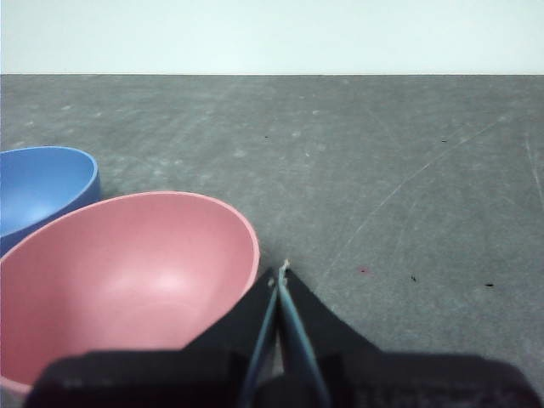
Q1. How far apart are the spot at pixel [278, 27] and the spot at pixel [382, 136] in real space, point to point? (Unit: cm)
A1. Close to 35.3 centimeters.

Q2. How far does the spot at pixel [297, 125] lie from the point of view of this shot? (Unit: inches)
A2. Depth: 21.5 inches.

